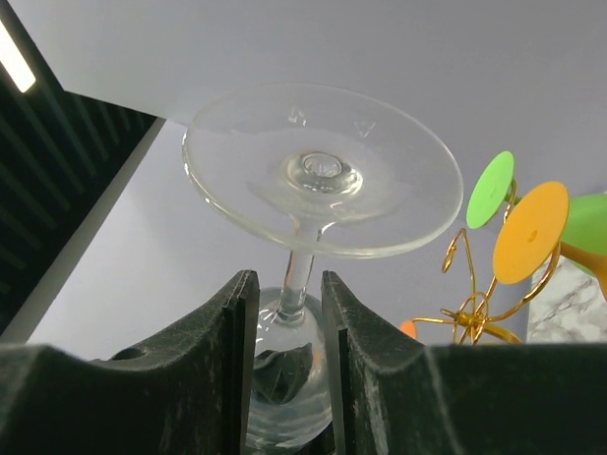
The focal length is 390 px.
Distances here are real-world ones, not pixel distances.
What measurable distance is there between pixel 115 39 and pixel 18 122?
1757 millimetres

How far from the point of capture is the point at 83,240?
264.9 centimetres

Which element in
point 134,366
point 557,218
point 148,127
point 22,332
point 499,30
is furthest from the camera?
point 148,127

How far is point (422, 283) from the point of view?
855mm

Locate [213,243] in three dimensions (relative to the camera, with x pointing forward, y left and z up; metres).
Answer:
(0.832, 0.193, -0.034)

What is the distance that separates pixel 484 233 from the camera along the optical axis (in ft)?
3.07

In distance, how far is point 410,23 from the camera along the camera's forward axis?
1.840 ft

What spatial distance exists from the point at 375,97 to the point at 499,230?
473 millimetres

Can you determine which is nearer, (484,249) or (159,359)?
(159,359)

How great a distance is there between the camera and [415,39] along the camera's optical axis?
581 millimetres

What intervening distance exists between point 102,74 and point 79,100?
185.4 centimetres

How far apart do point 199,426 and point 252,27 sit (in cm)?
69.0

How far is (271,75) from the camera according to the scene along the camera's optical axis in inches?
28.76

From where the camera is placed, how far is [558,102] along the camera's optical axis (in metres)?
0.60

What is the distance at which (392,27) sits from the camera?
57.5 centimetres

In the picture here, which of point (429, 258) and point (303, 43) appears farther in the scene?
point (429, 258)

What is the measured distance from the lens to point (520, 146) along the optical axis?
69.4cm

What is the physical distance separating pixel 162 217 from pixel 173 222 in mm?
27

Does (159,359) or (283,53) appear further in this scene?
(283,53)

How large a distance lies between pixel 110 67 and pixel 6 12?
4.514ft

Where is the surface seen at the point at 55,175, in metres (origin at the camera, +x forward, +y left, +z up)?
(2.432, 1.579, 0.332)

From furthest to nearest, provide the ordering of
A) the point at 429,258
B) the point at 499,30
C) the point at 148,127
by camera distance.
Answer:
the point at 148,127
the point at 429,258
the point at 499,30

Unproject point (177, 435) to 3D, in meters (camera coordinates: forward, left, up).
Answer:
(0.062, 0.021, -0.034)
